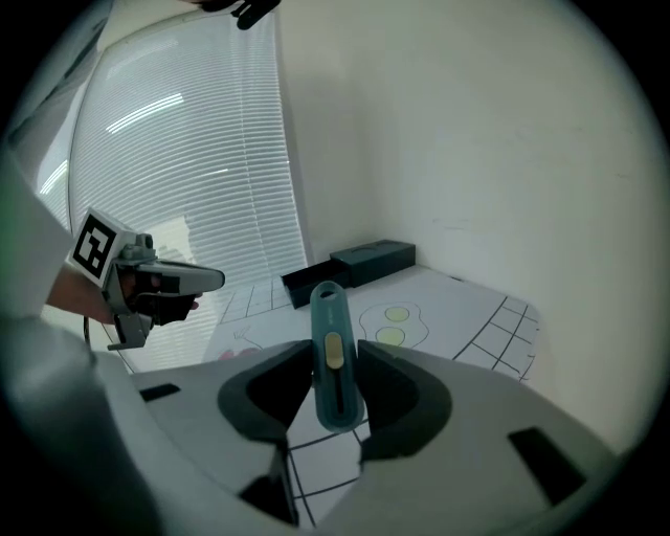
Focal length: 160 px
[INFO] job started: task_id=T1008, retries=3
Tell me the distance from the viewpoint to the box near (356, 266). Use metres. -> 0.385
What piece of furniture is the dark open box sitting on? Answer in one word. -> Table
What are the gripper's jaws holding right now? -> A teal utility knife
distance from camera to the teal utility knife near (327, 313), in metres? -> 0.115
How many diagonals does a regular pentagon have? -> A regular pentagon has five diagonals.
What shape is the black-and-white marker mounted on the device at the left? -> The marker is square.
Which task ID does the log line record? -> The task ID recorded is T1008.
